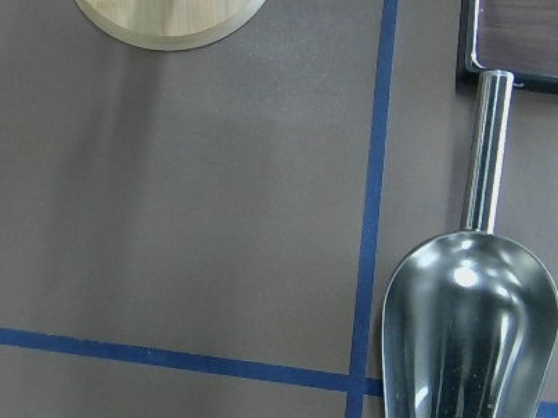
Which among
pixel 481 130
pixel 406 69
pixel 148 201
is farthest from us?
pixel 406 69

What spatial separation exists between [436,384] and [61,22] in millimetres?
334

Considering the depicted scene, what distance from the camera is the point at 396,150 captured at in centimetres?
42.4

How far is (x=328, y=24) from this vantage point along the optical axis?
43.9cm

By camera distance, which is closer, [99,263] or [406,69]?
[99,263]

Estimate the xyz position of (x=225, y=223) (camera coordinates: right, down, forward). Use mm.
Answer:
(-35, 9, 408)

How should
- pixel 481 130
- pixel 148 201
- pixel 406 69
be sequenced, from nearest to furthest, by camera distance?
pixel 481 130, pixel 148 201, pixel 406 69

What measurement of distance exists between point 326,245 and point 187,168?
0.102 m

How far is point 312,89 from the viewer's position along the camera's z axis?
0.429 m

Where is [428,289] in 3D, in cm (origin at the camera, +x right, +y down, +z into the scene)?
(8.4, 4.6, 37.4)

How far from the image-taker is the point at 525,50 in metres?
0.437

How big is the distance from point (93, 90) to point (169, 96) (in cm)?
5.2

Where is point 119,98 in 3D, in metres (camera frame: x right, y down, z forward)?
(-0.107, -0.074, 0.420)

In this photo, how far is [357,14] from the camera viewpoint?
442 millimetres

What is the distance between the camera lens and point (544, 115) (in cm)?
43.6

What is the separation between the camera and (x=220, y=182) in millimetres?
413

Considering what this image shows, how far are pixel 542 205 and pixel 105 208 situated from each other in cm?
27.9

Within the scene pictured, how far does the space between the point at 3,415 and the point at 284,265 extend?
19.3 cm

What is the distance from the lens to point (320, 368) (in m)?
0.395

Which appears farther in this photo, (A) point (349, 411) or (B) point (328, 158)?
(B) point (328, 158)

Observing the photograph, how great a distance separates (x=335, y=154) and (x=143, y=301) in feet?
0.509

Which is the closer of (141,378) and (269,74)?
(141,378)

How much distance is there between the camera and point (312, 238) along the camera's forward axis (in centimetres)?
41.0
